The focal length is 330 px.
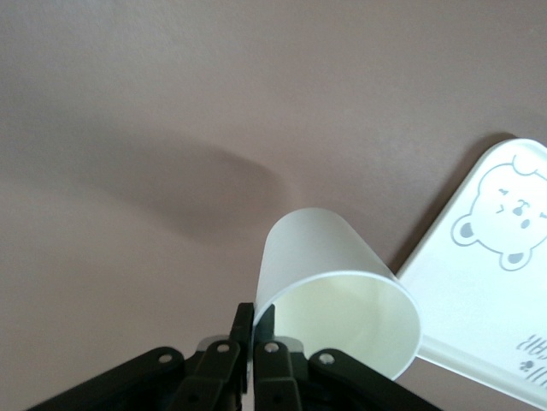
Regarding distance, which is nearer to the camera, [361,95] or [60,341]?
[361,95]

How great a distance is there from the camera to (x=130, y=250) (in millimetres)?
284

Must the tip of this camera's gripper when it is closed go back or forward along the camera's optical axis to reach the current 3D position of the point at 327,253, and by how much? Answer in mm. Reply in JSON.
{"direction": "back", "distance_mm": 24}

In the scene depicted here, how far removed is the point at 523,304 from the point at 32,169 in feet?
1.518

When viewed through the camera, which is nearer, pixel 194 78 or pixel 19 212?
pixel 194 78

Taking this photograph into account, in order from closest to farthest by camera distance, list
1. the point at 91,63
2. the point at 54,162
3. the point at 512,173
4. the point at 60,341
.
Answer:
the point at 91,63
the point at 54,162
the point at 512,173
the point at 60,341

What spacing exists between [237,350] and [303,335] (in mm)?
73

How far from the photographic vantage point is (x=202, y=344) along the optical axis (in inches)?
5.04

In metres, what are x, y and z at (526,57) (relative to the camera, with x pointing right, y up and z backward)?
(0.195, 0.118, -0.256)

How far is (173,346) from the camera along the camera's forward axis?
1.049ft

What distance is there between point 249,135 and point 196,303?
0.161 meters

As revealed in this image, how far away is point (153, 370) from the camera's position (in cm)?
10.6

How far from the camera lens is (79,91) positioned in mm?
240

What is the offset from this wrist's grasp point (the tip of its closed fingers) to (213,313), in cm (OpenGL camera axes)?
(-4.9, -3.6, -14.7)

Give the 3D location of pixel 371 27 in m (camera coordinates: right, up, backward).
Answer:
(0.070, 0.133, -0.241)

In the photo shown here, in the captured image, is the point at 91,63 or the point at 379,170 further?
the point at 379,170

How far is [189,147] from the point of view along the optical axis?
0.852 ft

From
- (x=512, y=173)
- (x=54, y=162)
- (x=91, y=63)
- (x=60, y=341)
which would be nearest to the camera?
(x=91, y=63)

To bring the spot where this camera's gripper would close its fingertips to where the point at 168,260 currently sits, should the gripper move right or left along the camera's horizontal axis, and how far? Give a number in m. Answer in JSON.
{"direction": "left", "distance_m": 0.084}

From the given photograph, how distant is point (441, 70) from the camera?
0.836ft

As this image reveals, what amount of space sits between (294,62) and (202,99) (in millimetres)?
74

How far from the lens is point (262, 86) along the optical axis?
0.249 m

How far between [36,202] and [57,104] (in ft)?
0.267

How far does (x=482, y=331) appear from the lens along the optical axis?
338mm

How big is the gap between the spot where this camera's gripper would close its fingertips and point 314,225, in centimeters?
6.3

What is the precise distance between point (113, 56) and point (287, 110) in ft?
0.430

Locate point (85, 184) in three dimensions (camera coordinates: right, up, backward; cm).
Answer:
(-15.2, 2.0, -26.3)
